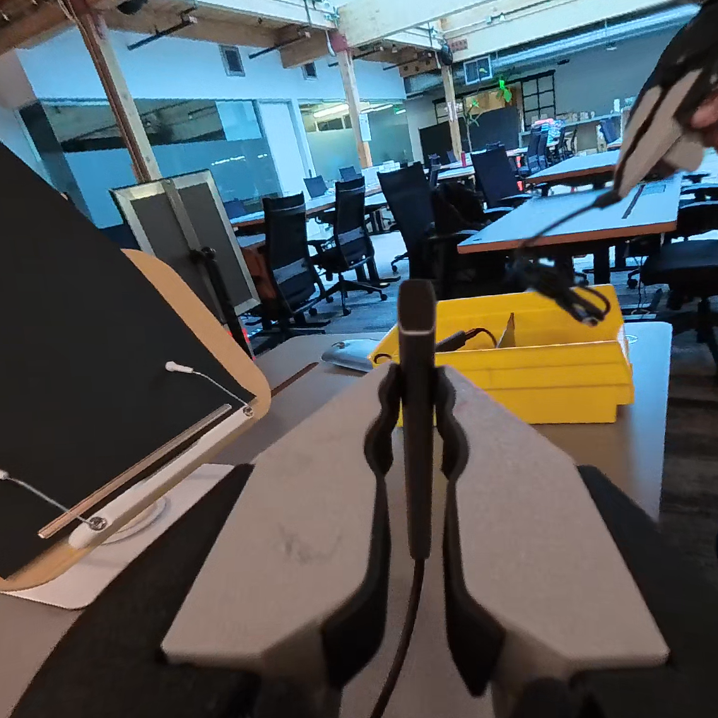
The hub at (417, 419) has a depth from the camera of 13.6 centimetres.
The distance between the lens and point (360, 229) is 447.5 centimetres.
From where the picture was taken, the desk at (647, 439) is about 48.7 centimetres away.
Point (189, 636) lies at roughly 6.6 centimetres from the camera.
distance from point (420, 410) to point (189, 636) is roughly 8.2 centimetres
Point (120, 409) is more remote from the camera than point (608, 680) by 44.8 centimetres.
